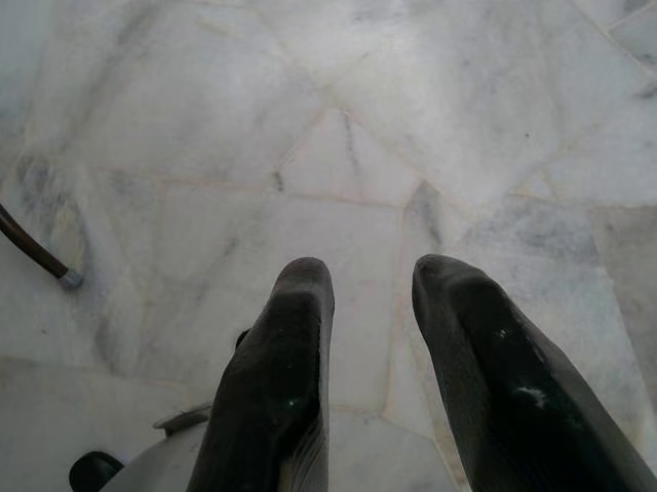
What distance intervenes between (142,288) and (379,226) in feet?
1.31

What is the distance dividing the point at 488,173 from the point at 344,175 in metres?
0.23

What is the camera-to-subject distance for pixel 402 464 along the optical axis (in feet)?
2.07

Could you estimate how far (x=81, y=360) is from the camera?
66.1 cm

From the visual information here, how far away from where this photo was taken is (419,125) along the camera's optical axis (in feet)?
2.24

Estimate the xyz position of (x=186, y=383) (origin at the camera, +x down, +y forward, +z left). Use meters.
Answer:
(0.225, 0.651, 0.225)

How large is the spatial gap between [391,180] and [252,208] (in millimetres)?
233

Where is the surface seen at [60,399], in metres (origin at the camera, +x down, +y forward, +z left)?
(0.252, 0.655, 0.429)

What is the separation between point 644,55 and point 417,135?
0.40 meters

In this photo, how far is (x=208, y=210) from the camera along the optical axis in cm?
68.2

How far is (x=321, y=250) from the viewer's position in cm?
66.5

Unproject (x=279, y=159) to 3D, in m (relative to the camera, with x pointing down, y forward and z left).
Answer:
(-0.137, 0.685, 0.081)

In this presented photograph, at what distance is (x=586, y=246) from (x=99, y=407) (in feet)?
2.68

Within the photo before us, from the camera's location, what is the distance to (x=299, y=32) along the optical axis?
709mm

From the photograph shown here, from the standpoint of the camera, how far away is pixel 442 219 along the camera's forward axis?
0.66 m

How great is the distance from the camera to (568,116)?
67.9 cm

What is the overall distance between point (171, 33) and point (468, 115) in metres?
0.53

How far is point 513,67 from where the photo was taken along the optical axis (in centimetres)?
69.0
